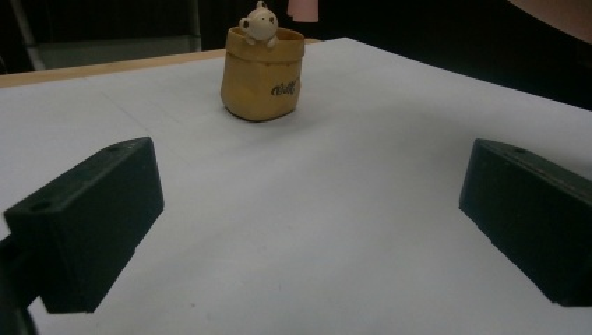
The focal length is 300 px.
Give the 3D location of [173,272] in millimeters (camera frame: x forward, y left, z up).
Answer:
(158, 64, -55)

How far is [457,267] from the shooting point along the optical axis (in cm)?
18.5

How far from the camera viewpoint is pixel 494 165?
0.081 m

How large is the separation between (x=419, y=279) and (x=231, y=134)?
7.69 inches

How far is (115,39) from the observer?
61.45 inches

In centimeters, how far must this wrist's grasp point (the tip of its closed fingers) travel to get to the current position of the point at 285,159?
15.1

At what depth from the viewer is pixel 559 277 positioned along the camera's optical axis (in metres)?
0.066

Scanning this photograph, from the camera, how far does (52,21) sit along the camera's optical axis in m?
1.328

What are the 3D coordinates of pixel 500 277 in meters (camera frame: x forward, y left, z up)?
(0.183, -0.125, -0.067)

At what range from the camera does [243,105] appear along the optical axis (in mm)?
296

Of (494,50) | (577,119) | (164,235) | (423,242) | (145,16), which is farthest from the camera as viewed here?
(145,16)

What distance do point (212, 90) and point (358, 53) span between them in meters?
0.348

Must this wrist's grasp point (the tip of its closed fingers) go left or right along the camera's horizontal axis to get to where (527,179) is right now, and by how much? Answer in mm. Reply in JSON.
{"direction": "right", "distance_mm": 51}

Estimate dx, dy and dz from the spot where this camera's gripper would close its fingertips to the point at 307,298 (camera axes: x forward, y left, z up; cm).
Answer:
(4.8, -0.1, -7.2)

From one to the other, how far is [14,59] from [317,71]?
1463 millimetres

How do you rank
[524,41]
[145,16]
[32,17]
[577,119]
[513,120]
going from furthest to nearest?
[145,16] → [32,17] → [524,41] → [577,119] → [513,120]

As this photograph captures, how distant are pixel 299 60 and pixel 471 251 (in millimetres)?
220

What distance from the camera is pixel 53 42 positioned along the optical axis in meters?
1.351

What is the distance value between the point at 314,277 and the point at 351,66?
42.8 cm

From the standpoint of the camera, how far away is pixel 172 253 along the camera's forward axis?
0.168 metres

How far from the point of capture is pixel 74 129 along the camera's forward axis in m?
0.257

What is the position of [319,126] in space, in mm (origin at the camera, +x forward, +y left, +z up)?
(319, -24, 44)

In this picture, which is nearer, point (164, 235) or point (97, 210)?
point (97, 210)

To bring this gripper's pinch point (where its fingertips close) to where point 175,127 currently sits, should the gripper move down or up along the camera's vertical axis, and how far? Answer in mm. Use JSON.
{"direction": "up", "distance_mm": 32}

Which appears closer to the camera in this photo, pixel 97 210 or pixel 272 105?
pixel 97 210

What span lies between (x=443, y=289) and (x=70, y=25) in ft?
5.961
